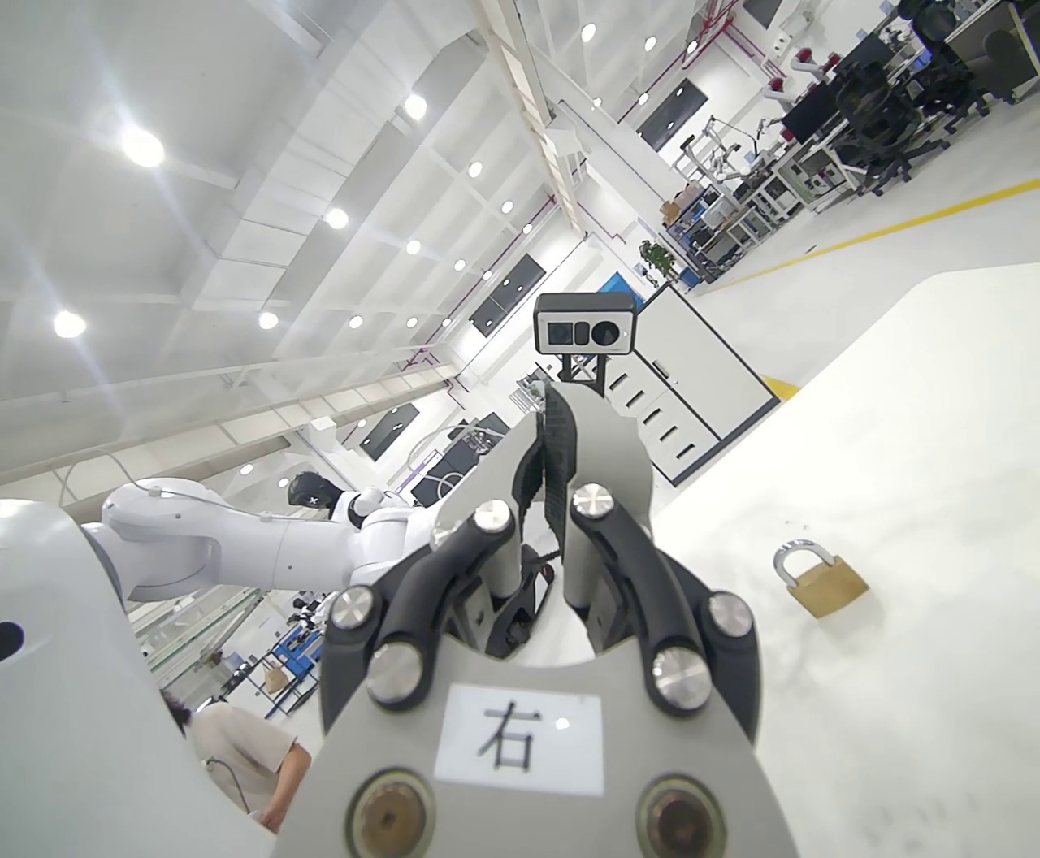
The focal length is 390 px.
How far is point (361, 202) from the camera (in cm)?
398.4
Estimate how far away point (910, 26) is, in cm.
269.1
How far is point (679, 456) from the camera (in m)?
2.201
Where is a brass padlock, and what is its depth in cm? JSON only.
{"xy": [832, 585], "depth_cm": 26.4}
